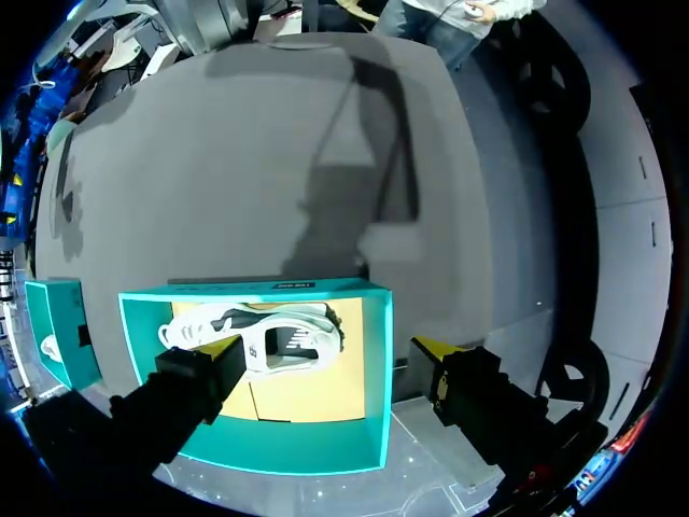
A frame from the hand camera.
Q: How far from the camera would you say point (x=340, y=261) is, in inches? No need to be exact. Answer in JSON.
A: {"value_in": 15}
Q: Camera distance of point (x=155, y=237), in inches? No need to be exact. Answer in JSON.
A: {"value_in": 14}
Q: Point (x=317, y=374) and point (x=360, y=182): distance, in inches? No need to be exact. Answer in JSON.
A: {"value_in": 13}
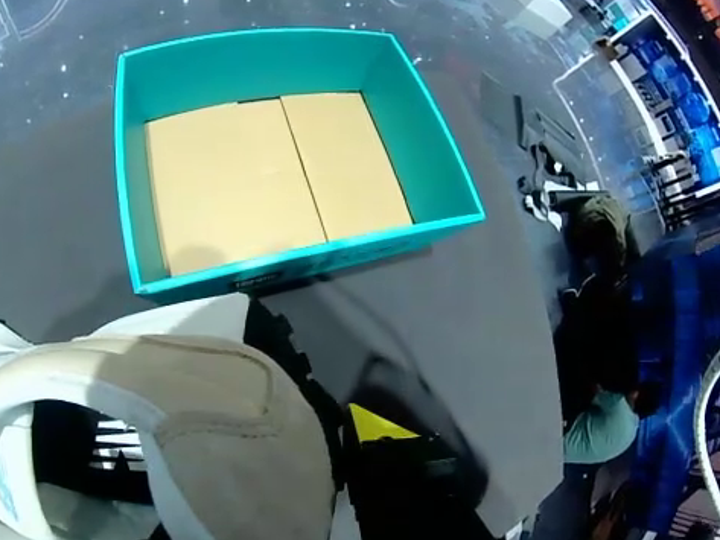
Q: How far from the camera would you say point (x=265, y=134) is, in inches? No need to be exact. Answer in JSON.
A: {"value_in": 17}
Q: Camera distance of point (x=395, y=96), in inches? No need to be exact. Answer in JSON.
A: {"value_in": 17}
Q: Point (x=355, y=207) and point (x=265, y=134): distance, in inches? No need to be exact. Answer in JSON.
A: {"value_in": 7}
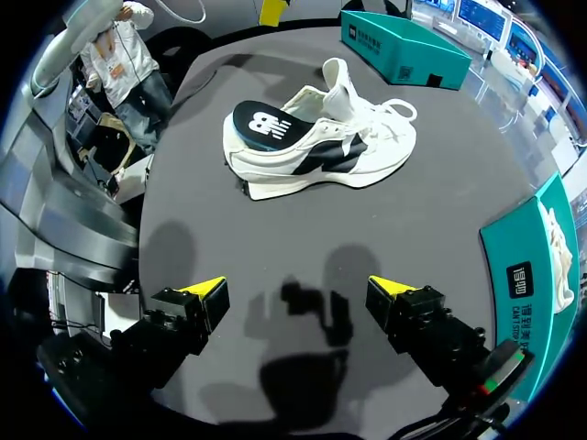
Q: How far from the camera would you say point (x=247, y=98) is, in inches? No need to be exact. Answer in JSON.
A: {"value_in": 16}
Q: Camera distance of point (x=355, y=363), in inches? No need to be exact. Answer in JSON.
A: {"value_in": 7}
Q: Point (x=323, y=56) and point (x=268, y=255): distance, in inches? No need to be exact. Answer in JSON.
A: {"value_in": 23}
